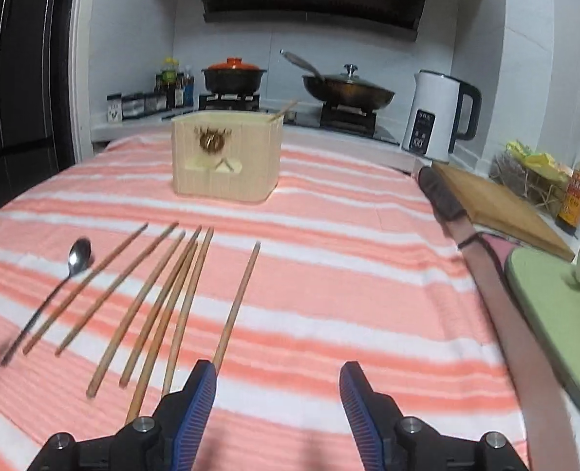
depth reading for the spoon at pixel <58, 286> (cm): 25
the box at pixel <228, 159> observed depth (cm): 43
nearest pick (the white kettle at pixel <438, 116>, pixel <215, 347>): pixel <215, 347>
